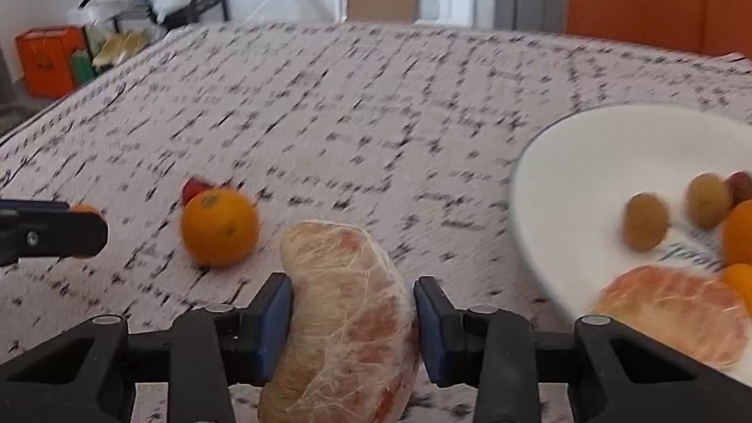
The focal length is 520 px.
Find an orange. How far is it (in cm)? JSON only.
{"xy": [219, 228], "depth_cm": 22.9}
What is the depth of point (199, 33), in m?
0.552
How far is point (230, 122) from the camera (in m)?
0.357
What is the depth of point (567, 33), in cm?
62.6
